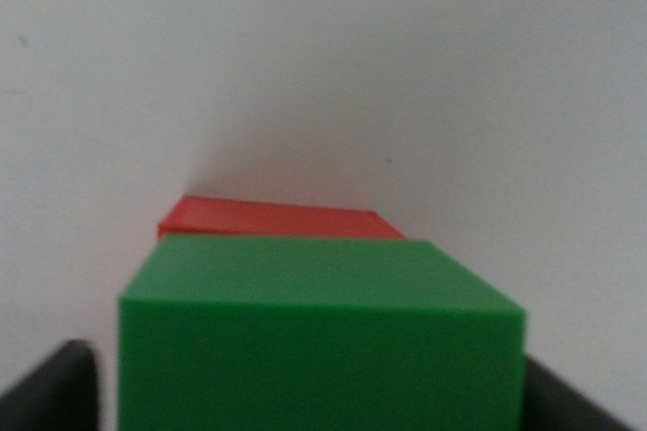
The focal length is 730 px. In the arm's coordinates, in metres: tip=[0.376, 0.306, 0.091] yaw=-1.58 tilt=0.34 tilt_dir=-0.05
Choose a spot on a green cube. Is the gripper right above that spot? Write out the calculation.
Green cube: at (322, 364)
Spot straight below the gripper: (279, 402)
Gap right in the picture ≈ 0.004 m
Gap up in the picture ≈ 0.014 m
Picture right, in the arm's axes = (cos(yaw), sin(yaw)) = (cos(-1.58), sin(-1.58)) = (-0.009, -1.000)
Picture up, in the arm's axes = (-sin(yaw), cos(yaw)) = (1.000, -0.009)
Move = gap right × picture right + gap up × picture up = 0.004 × (-0.009, -1.000) + 0.014 × (1.000, -0.009) = (0.014, -0.004) m
New position = tip + move = (0.376, 0.306) + (0.014, -0.004) = (0.390, 0.302) m
Length of the move = √(0.014² + (-0.004)²) = 0.015 m
Lined up (within 0.02 m)? 0.015 < 0.02, so yes
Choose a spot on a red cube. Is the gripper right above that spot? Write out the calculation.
Red cube: at (277, 217)
Spot straight below the gripper: (279, 402)
Gap right in the picture ≈ 0.003 m
Gap up in the picture ≈ 0.029 m
Picture right, in the arm's axes = (cos(yaw), sin(yaw)) = (cos(-1.58), sin(-1.58)) = (-0.009, -1.000)
Picture up, in the arm's axes = (-sin(yaw), cos(yaw)) = (1.000, -0.009)
Move = gap right × picture right + gap up × picture up = 0.003 × (-0.009, -1.000) + 0.029 × (1.000, -0.009) = (0.029, -0.003) m
New position = tip + move = (0.376, 0.306) + (0.029, -0.003) = (0.405, 0.303) m
Length of the move = √(0.029² + (-0.003)²) = 0.029 m
Lined up (within 0.02 m)? 0.029 ≥ 0.02, so no
